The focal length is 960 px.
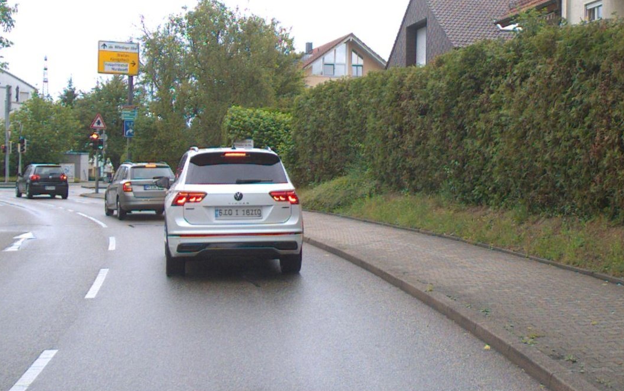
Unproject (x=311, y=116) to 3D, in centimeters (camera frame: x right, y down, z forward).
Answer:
(-3, -245, 3084)

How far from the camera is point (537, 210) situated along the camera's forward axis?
1521cm

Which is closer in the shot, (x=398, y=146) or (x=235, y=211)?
(x=235, y=211)

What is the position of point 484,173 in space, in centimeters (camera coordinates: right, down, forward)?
(310, -37, 1713)

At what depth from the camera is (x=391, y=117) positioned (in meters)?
22.1

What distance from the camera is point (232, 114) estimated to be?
37.1 metres

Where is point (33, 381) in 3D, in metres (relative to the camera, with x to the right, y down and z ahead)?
(-1.97, 1.25, 6.89)

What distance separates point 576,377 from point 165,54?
3886 cm

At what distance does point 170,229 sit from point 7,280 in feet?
7.32

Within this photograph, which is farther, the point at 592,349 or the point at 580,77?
the point at 580,77

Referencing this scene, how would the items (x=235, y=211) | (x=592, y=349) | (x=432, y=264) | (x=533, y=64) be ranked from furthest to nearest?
(x=533, y=64) → (x=432, y=264) → (x=235, y=211) → (x=592, y=349)

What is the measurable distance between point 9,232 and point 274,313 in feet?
43.4

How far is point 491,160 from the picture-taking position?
1681 cm

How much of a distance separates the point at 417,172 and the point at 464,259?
8.07 meters

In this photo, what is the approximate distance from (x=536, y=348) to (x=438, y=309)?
8.29ft

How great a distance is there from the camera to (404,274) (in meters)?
11.9

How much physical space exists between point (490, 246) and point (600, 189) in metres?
2.53

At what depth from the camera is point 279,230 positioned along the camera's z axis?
12.0 m

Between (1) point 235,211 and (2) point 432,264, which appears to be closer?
(1) point 235,211

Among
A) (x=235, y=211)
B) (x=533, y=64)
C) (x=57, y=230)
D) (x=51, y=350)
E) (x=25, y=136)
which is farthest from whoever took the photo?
(x=25, y=136)

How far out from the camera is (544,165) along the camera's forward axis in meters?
14.2

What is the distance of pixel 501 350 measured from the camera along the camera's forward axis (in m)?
7.70

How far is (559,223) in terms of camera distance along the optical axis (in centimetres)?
1382
